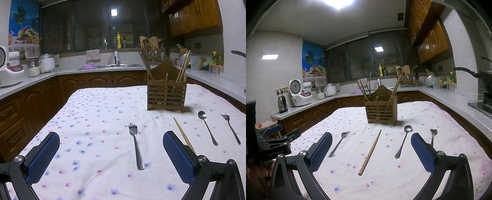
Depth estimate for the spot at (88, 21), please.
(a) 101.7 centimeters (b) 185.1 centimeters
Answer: (b)
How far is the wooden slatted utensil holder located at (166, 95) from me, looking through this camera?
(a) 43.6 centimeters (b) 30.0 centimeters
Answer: (a)
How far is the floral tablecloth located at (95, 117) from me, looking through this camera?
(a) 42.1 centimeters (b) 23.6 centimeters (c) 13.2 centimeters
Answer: (a)
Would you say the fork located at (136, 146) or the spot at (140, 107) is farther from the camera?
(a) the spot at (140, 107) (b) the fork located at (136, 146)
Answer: (a)
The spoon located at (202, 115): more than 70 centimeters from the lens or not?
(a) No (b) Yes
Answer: (a)
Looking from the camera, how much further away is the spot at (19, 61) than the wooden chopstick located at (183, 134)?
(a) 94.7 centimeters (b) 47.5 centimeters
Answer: (a)
